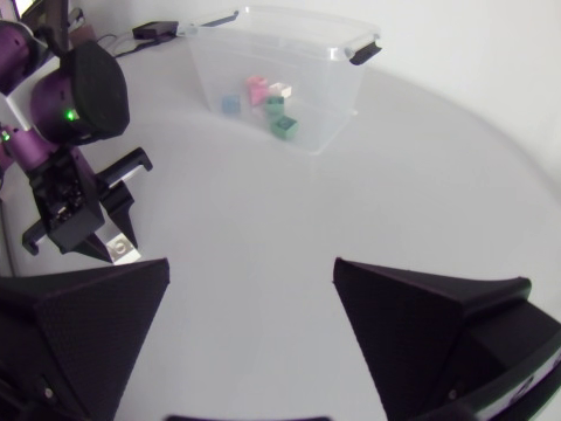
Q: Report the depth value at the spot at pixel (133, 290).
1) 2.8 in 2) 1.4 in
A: 1)
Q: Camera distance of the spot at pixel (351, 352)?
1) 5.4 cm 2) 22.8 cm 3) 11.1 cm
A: 2)
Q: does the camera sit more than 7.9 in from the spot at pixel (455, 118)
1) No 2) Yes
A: 2)
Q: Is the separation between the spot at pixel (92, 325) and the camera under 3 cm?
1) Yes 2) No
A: 2)
